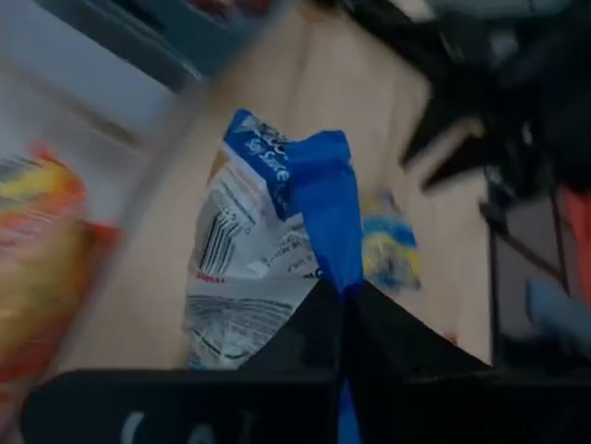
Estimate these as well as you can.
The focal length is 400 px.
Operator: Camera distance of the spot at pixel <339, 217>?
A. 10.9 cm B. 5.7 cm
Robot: A. 10.9 cm
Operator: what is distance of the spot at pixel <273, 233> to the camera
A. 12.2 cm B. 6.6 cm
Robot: A. 12.2 cm
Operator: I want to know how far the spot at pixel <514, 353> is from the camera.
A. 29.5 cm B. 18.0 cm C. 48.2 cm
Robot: C. 48.2 cm
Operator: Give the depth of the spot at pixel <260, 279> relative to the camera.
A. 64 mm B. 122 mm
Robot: B. 122 mm
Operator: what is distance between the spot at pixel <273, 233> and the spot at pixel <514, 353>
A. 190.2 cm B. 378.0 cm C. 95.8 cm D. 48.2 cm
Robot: D. 48.2 cm
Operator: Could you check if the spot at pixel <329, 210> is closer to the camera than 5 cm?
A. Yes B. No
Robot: B. No
